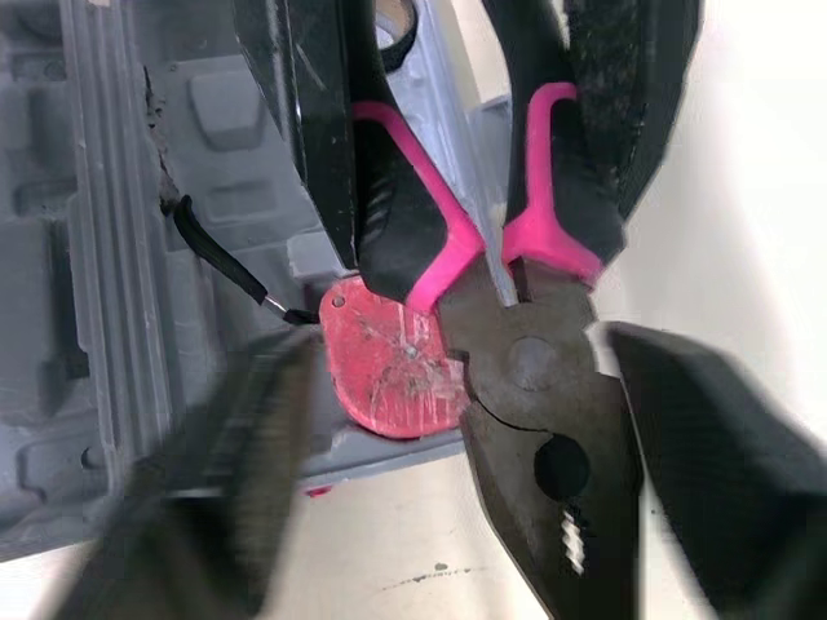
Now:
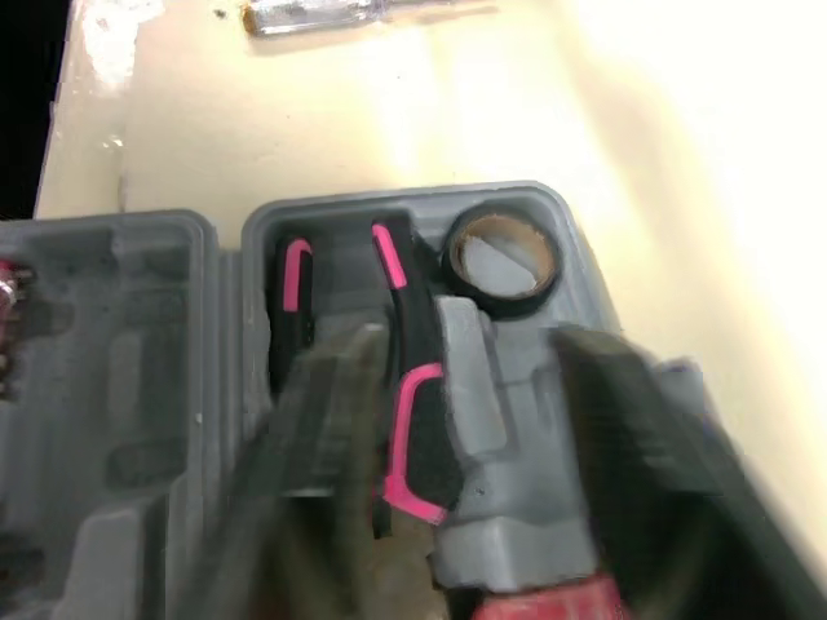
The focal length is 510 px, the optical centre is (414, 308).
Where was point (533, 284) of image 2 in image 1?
[391, 43]
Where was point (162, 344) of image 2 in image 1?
[52, 100]
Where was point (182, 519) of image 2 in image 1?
[88, 233]
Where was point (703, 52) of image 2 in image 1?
out of view
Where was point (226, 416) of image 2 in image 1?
[117, 154]
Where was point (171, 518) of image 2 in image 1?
[79, 233]
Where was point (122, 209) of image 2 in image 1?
out of view
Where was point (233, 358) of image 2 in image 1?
[117, 108]
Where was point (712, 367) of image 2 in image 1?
hidden
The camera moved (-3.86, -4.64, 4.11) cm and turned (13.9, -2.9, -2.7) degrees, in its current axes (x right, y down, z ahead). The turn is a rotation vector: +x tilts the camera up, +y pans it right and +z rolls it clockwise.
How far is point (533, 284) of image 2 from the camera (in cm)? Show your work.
In image 1: (391, 43)
Lens distortion: small
Without the rotation = (391, 43) rotated by (-13.9, 2.9, 2.7) degrees = (426, 185)
Disparity in x = 426 − 533 = -107 px
Pixels from centre = 426 − 414 = 12 px
Depth = (focal length × move right − pixels from centre × move ahead) ÷ disparity = (510 × (-3.86) − 12 × 4.11) ÷ (-107) = (-1968.6 − 49.32) ÷ (-107) = -2017.92 ÷ (-107) = 18.9 cm
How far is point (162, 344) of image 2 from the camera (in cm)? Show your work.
In image 1: (52, 100)
Lens distortion: small
Without the rotation = (52, 100) rotated by (-13.9, 2.9, 2.7) degrees = (118, 224)
Disparity in y = 224 − 344 = -120 px
Pixels from centre = 224 − 308 = -84 px
Depth = (focal length × move down − pixels from centre × move ahead) ÷ disparity = (510 × (-4.64) − (-84) × 4.11) ÷ (-120) = (-2366.4 − (-345.24)) ÷ (-120) = -2021.16 ÷ (-120) = 16.8 cm
